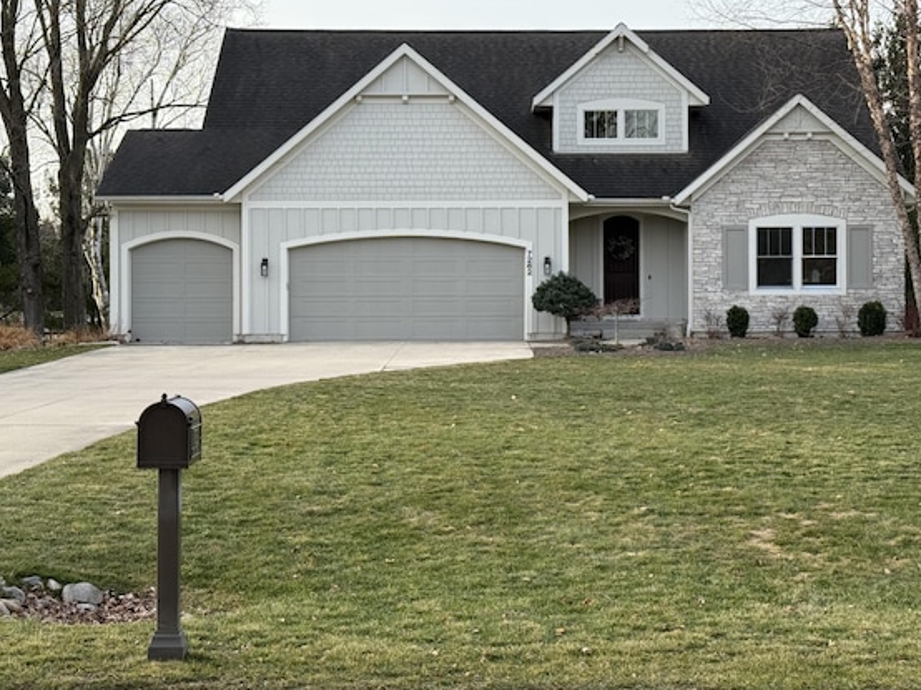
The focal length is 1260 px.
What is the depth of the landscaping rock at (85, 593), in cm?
752.3
